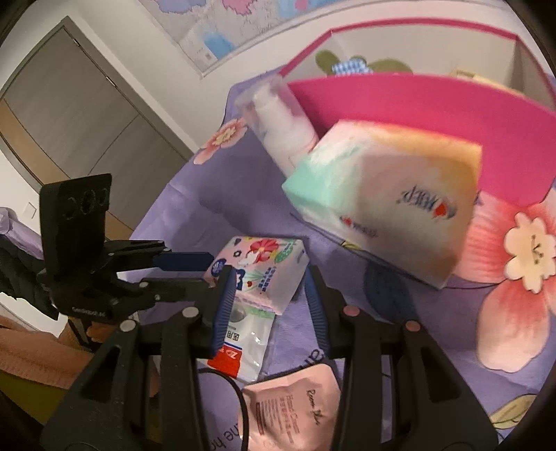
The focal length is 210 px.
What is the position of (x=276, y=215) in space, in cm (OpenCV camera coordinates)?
(0.7, -0.2, 21.7)

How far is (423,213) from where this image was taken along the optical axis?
0.08 meters

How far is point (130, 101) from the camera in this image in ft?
3.32

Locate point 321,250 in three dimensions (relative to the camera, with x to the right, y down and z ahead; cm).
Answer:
(4.1, 2.5, 16.3)

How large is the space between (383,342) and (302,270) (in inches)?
3.82

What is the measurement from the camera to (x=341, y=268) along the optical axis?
0.14 metres

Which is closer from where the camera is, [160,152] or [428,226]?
[428,226]

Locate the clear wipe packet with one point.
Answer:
(244, 341)

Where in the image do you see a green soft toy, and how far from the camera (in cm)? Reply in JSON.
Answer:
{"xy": [328, 60], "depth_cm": 19.3}

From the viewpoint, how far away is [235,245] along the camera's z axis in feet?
0.59

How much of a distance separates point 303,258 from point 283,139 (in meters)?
0.09

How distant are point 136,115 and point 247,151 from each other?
123.9 cm

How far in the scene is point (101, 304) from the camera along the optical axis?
98 mm

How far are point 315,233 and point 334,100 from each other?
0.377ft

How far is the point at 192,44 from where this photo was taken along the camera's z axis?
0.48m

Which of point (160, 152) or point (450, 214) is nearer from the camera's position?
point (450, 214)

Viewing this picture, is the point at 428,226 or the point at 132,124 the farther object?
the point at 132,124

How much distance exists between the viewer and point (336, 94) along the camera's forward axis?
14.7 centimetres

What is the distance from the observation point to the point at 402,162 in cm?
10.4
